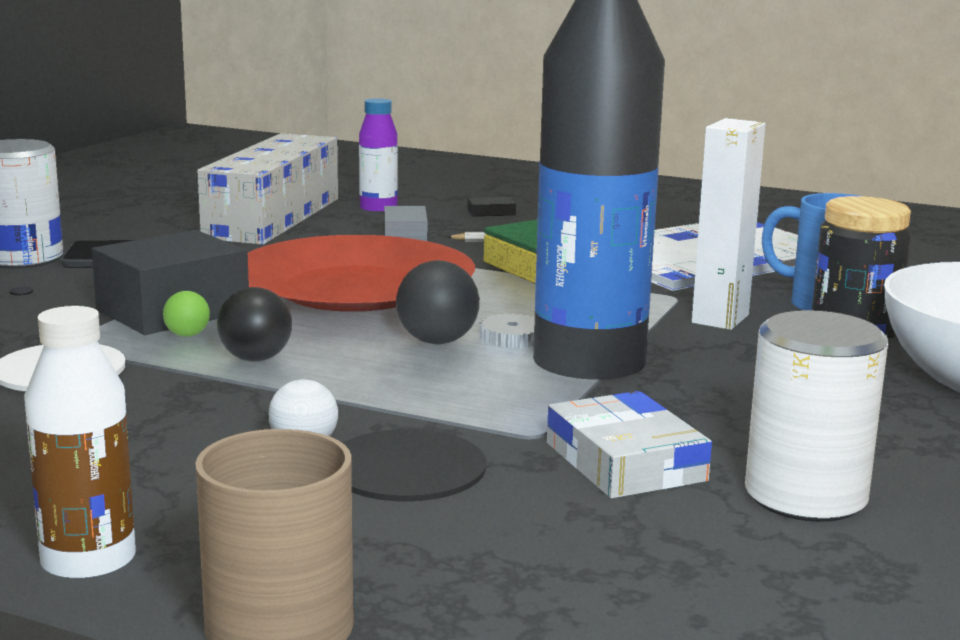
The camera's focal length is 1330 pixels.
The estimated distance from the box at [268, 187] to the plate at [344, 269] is 157 millimetres.
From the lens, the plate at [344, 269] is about 1246 millimetres away.
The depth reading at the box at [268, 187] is 1344 millimetres.
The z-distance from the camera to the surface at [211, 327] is 1095 millimetres.
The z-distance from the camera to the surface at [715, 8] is 3669 millimetres.
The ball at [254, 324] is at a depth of 988 millimetres.
